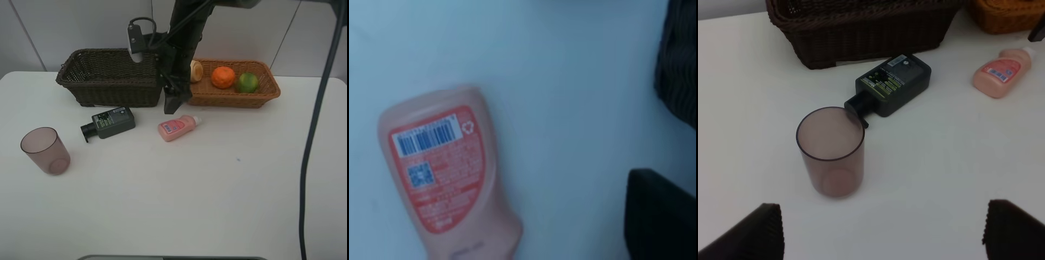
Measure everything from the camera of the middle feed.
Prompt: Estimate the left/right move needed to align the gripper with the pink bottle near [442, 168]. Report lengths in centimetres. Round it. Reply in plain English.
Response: The off-center distance of the pink bottle near [442, 168] from the gripper centerline is 1 cm to the left.

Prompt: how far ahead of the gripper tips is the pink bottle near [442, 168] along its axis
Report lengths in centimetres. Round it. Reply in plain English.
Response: The gripper's remaining advance to be level with the pink bottle near [442, 168] is 8 cm.

